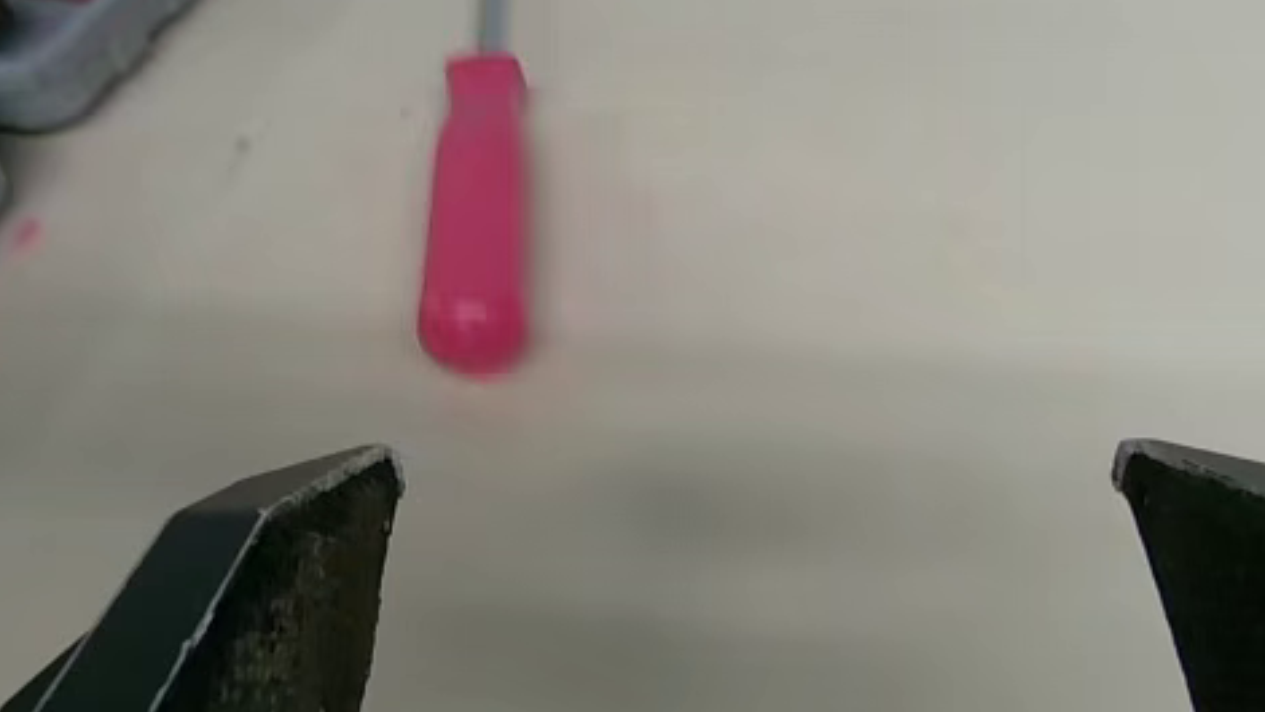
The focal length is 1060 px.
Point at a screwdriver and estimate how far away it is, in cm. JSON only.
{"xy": [476, 202], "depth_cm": 21.8}
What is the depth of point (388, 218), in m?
0.23
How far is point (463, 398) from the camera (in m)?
0.20
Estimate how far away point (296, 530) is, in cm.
7.7
